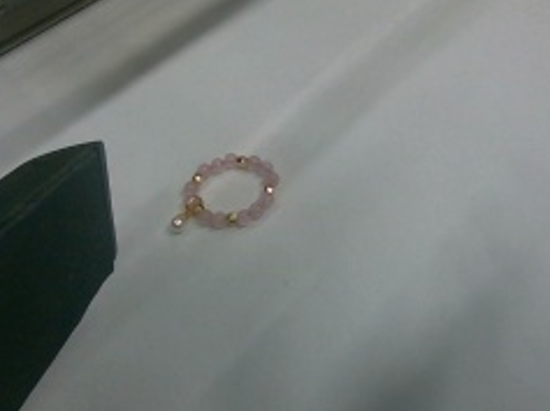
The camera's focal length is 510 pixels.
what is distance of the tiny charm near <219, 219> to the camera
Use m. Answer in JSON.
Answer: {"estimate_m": 0.15}
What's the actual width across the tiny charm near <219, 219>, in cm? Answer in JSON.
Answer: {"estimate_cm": 3}
